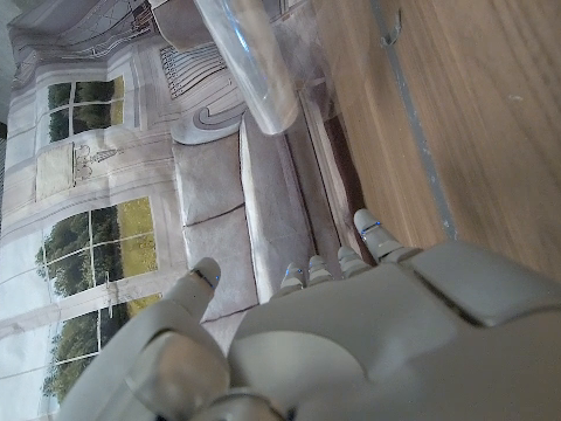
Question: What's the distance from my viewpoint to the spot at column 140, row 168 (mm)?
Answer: 579

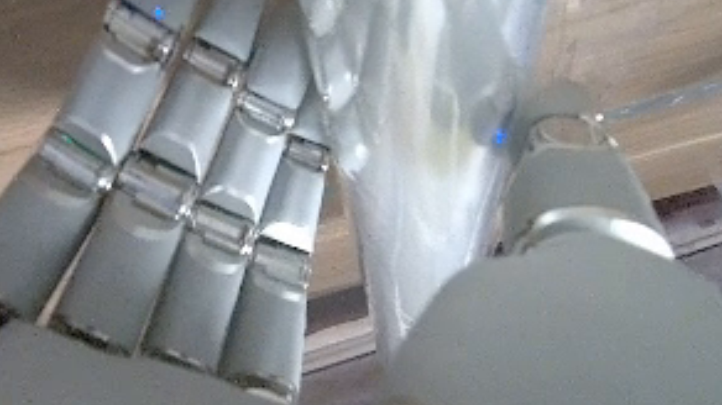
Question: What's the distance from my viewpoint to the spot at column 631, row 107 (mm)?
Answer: 382

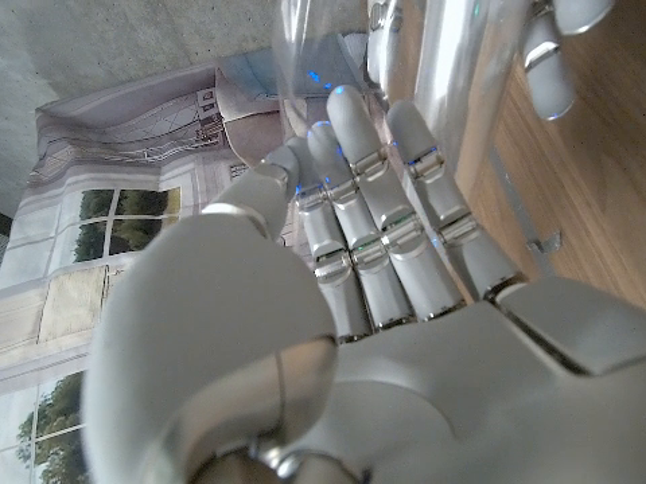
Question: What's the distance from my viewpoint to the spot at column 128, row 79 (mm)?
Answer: 930

